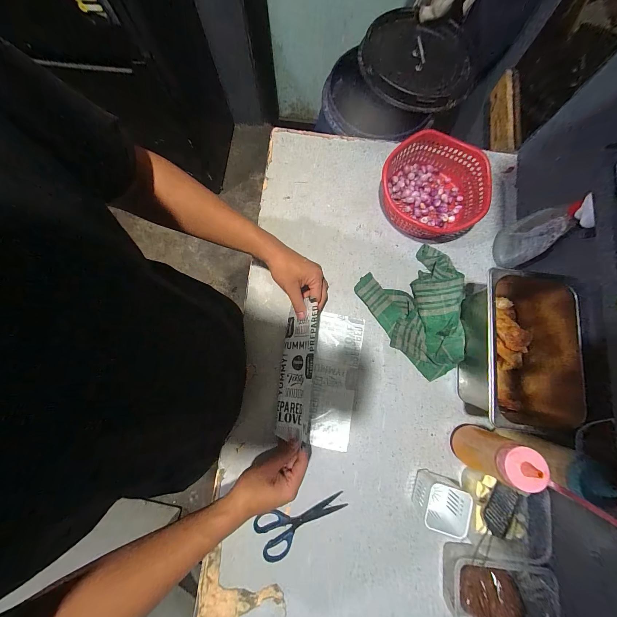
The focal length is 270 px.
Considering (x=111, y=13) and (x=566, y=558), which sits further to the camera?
(x=111, y=13)

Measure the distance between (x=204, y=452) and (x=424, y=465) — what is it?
0.462 m

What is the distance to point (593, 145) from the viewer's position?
507 millimetres

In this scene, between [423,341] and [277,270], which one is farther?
[423,341]

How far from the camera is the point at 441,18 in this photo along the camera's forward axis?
0.814m

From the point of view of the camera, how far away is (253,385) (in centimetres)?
54.6

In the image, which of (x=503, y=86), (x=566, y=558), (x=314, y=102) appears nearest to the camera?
(x=566, y=558)

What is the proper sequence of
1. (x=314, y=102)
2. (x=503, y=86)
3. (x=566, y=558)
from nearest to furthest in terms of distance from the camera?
1. (x=566, y=558)
2. (x=503, y=86)
3. (x=314, y=102)

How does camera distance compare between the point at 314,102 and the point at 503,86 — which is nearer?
the point at 503,86

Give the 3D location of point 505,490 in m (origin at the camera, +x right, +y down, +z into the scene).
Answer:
(0.380, 0.352, 0.513)

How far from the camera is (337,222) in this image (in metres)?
0.621

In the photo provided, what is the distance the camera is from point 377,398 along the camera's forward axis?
544 mm

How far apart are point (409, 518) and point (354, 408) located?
0.225 m

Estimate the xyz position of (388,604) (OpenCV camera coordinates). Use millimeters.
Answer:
(145, 534, 479)

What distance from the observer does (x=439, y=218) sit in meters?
0.617

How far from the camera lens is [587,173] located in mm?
505

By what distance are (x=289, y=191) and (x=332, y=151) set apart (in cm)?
15.5

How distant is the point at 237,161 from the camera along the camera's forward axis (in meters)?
1.636

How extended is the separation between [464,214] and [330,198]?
31.1 cm

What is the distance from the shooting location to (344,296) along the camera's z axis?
0.590 m

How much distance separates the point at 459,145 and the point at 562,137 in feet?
0.699

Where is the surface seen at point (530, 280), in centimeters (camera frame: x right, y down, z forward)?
(40.9, -5.2, 48.8)

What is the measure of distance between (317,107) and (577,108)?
1.479 m
